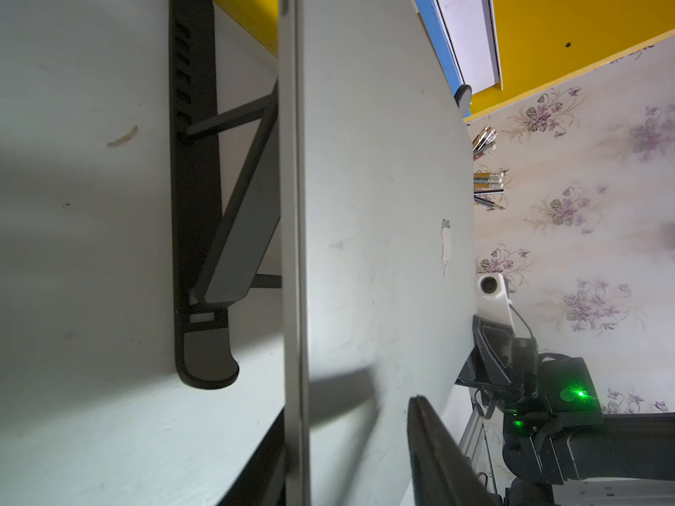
**Question:** What's the camera depth reading for the black stand @ (195, 219)? I need it in cm. No need to be exact. Write numbers in words.
**Answer:** Eighteen centimetres

**Question:** Distance from the black stand @ (195, 219) to the surface at (190, 394)? I need it in cm. No need to be exact. Write numbers in words.
**Answer:** Nine centimetres

**Question:** Depth ordering question: the surface at (499, 341) in front of the surface at (190, 394) relative to the camera? Answer yes or no.
**Answer:** No

**Question:** Tell me how much more distant the surface at (447, 239) is than the surface at (156, 143). I need it in cm. No need to be exact. Write numbers in words.
**Answer:** Three centimetres

**Question:** What is the depth value of the surface at (346, 476)? I need it in cm. No need to be exact. Write numbers in words.
**Answer:** Nine centimetres

